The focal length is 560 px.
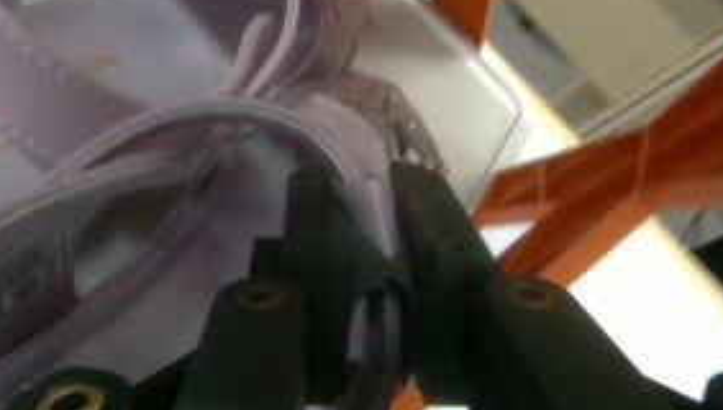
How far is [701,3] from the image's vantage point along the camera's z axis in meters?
1.315

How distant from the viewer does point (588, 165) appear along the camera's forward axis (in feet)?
0.564

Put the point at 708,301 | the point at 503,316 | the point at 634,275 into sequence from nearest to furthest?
the point at 503,316 < the point at 634,275 < the point at 708,301

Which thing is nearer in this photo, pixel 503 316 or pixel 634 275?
pixel 503 316

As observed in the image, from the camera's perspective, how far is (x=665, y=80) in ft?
4.771

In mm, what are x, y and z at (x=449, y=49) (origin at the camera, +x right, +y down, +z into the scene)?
(47, -83, 299)

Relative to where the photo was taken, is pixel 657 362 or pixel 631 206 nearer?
pixel 631 206

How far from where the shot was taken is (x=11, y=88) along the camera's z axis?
7.1 cm

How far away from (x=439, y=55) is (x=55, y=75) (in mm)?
238

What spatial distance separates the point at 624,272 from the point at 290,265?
0.900 feet

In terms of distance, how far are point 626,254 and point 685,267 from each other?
0.068 meters

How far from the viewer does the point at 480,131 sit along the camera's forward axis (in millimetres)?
272

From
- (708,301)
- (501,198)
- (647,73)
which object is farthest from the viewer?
(647,73)

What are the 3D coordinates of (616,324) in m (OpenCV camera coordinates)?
(0.118, 0.055, 0.275)

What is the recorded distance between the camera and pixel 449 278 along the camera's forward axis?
78 mm

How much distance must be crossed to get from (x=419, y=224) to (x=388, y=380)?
0.077 feet

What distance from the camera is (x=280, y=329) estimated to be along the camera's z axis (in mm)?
63

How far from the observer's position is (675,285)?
1.105 feet

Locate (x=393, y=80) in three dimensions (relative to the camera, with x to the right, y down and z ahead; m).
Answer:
(0.014, -0.057, 0.253)

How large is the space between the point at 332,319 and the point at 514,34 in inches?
96.16

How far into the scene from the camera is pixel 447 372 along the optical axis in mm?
80

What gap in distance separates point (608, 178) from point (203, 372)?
0.128 metres
